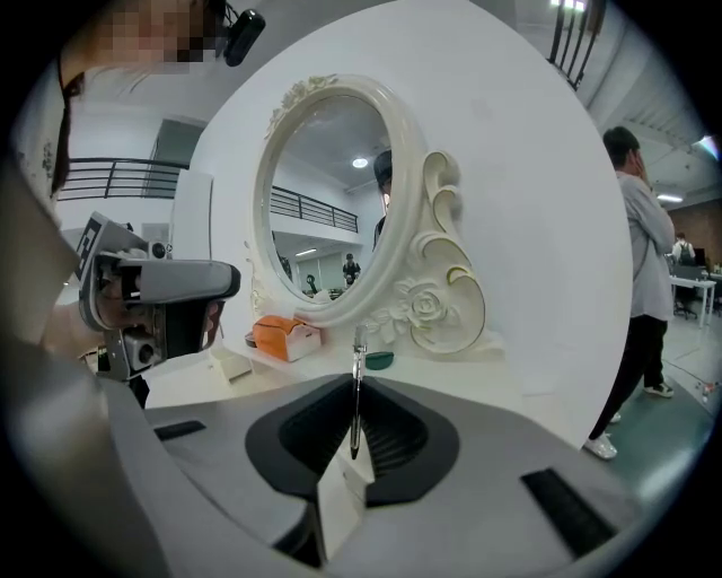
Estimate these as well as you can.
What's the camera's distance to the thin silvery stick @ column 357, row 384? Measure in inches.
3.7 in.
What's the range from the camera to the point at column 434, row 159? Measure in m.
0.199 m.
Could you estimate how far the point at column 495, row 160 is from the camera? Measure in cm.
17.0 cm.
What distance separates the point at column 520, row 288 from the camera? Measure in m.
0.181 m.
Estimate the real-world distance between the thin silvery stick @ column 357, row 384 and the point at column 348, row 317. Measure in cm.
22.2 cm.
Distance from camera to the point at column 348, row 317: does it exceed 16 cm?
Yes.
